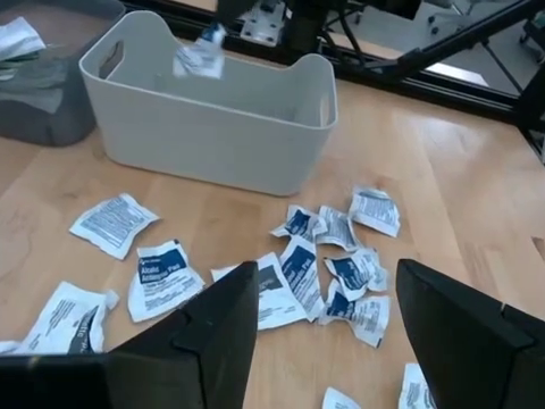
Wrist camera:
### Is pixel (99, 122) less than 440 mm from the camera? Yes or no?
Yes

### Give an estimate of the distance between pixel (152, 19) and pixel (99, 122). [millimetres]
129

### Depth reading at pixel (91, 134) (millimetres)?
337

